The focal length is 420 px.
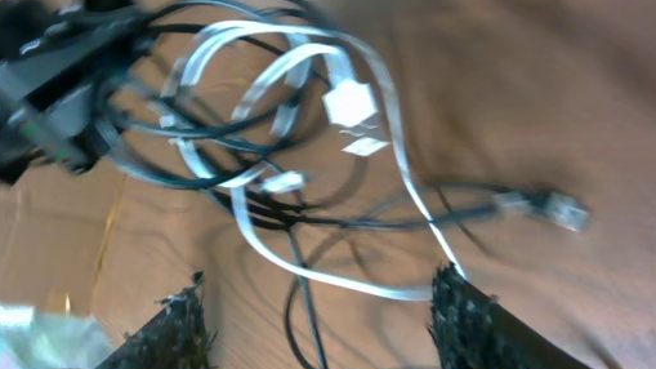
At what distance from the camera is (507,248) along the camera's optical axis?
245 millimetres

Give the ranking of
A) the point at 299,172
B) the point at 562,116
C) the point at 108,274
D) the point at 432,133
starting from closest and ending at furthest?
the point at 562,116
the point at 432,133
the point at 299,172
the point at 108,274

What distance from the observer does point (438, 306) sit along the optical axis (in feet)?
0.306

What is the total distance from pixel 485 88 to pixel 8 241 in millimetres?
912

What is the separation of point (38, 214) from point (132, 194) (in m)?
0.203

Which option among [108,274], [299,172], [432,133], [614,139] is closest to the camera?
[614,139]

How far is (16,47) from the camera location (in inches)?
8.49

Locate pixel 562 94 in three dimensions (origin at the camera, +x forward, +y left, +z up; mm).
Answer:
(241, -132, 51)

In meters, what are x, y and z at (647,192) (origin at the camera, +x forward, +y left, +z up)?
(0.203, -0.149, -0.004)

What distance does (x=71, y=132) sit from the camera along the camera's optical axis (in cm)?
21.5

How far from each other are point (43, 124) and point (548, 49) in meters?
0.289

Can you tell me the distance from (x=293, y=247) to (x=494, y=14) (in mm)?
251

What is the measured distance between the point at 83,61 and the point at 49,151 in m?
0.057

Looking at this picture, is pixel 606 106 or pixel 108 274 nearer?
pixel 606 106

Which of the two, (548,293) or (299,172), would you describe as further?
(299,172)

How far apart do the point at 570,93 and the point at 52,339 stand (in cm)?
102.1

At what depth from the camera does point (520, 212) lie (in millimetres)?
245

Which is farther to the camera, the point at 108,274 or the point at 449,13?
the point at 108,274

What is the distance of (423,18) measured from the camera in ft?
1.094

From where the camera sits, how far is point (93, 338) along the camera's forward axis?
90.8 cm

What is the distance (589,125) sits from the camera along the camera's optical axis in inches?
8.93

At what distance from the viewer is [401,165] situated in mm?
318

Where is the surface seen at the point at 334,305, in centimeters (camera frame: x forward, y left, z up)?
(33.6, -0.5, -9.5)
